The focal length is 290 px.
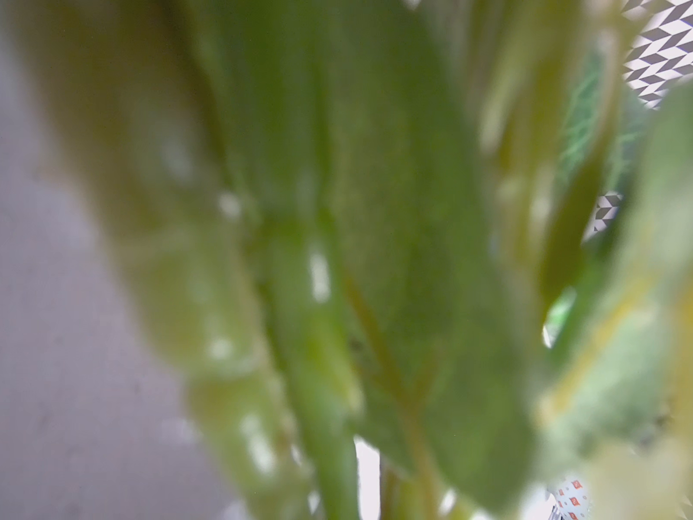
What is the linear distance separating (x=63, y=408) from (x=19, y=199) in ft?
0.127

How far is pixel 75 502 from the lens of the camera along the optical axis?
0.191 ft

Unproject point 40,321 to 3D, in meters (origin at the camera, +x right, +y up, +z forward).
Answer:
(-0.058, -0.011, 0.053)

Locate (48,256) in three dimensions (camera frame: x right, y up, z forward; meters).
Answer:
(-0.057, 0.001, 0.054)

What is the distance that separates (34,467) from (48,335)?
0.024 meters

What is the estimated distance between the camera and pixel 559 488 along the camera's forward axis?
0.309 feet

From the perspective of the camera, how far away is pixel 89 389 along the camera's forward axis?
2.34 inches

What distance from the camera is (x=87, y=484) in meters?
0.060

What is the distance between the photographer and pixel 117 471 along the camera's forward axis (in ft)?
0.210

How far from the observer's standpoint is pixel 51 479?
55 mm

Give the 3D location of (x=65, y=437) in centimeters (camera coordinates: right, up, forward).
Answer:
(-5.7, -3.4, 5.7)

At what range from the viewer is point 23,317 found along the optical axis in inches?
2.00

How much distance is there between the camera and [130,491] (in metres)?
0.066

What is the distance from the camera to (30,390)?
5.2 centimetres
